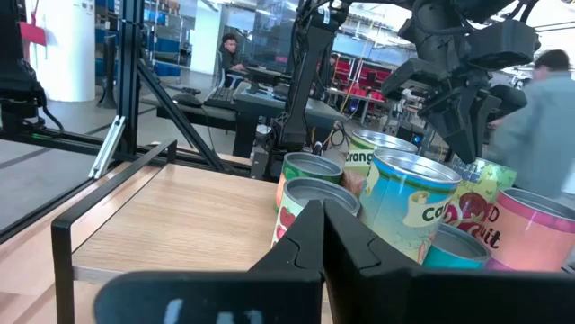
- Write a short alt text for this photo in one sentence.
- Colourful cans crowd a wooden surface in front of a black gripper, with a robot arm and a busy workspace behind.
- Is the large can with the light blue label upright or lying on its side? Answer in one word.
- Upright
- Camera-to-point at (499, 263) range?
- Roughly 25.3 centimetres
- How do the point at (9, 123) and the point at (546, 223) compare, which is closer to the camera?
- The point at (546, 223)
- Along the viewing direction, how far away is the point at (235, 134)?
- Roughly 118.2 centimetres
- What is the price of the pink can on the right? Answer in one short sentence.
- The photo doesn't show the can's price, so I can't tell.
- Is the teal-labelled can seen at (404, 202) nearer to the camera than the point at (268, 120), or the other way round?
- The teal-labelled can seen at (404, 202)
